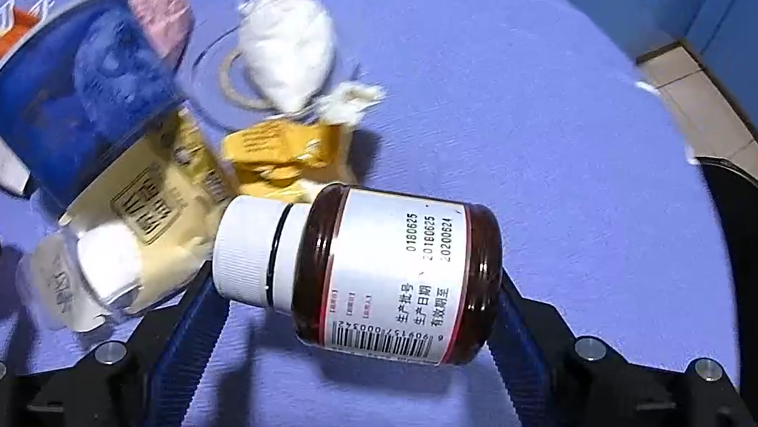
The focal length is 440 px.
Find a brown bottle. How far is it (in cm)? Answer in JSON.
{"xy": [371, 272], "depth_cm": 9.1}
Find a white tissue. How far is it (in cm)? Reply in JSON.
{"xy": [284, 27], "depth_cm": 20.4}
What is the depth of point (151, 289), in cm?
14.2
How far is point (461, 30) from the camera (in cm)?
24.4
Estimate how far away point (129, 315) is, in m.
0.14
